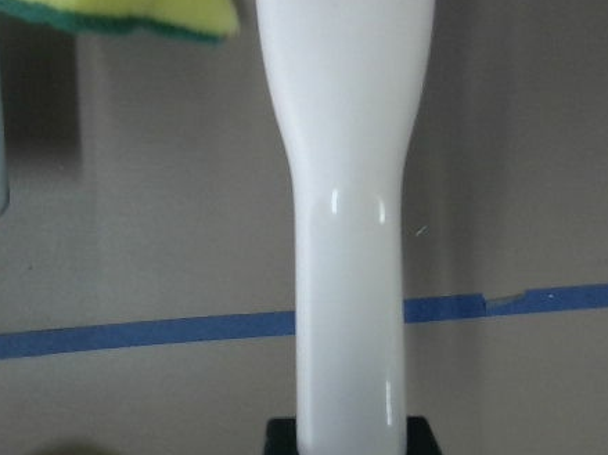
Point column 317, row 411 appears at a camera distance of 13.2 centimeters.
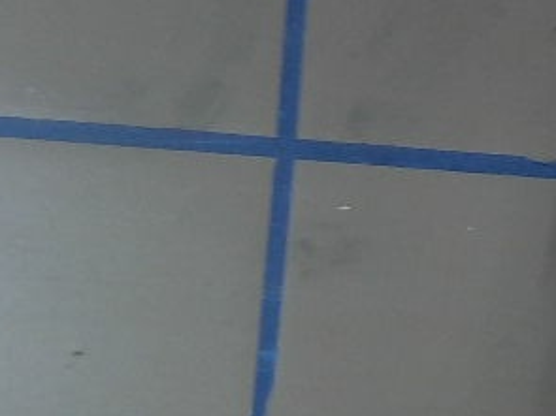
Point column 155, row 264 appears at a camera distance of 42.8 centimeters.
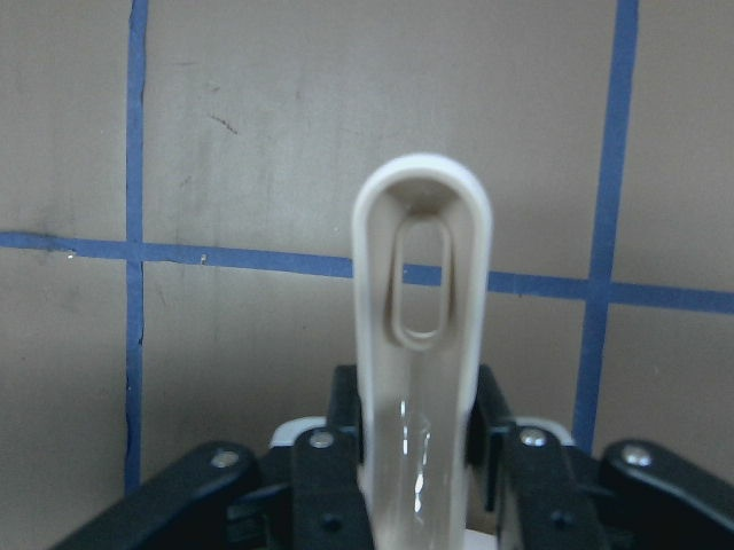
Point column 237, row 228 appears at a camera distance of 28.1 centimeters.
